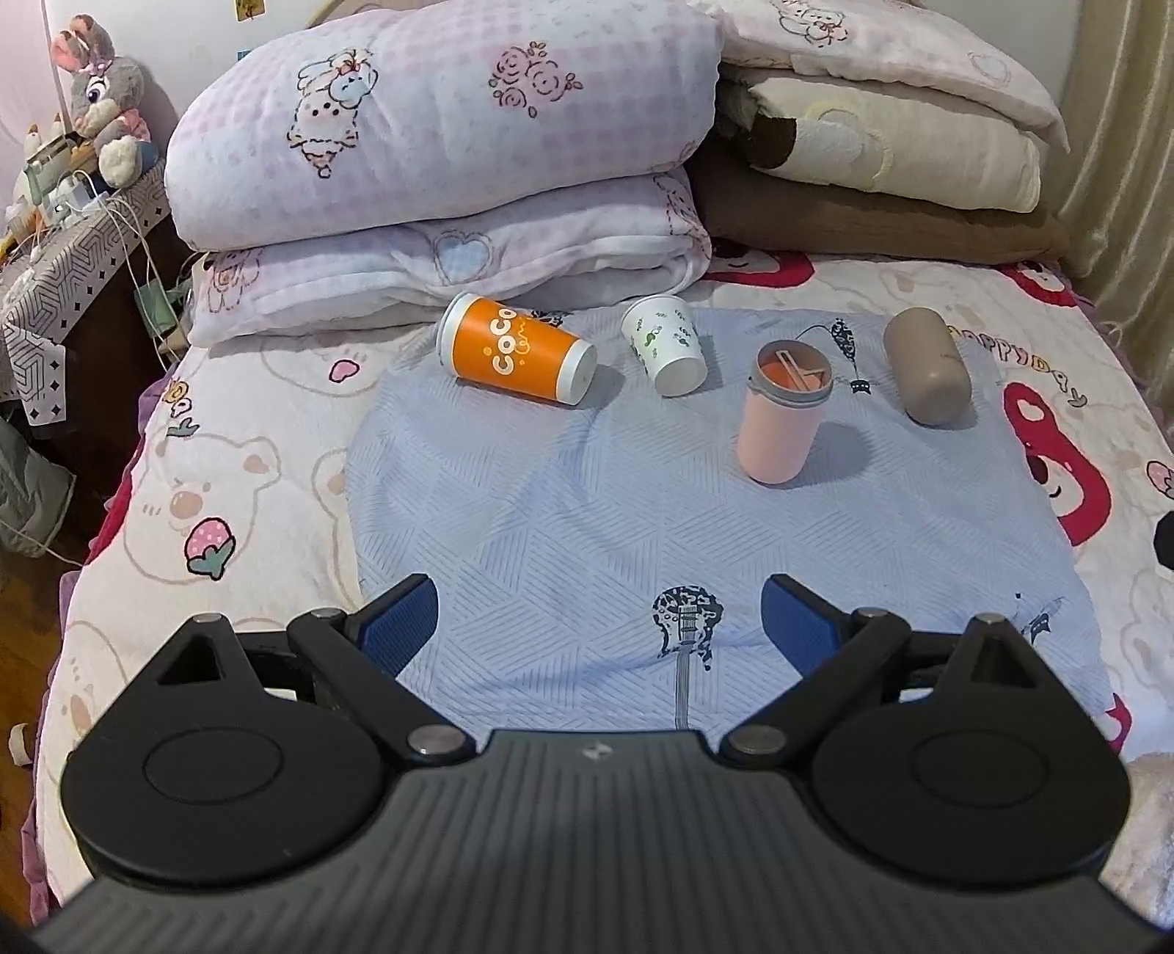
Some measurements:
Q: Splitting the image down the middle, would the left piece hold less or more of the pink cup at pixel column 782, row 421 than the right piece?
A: less
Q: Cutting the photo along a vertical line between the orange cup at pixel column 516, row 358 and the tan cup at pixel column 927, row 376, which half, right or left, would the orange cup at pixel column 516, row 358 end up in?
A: left
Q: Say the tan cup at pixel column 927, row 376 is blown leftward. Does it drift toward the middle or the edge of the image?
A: the middle
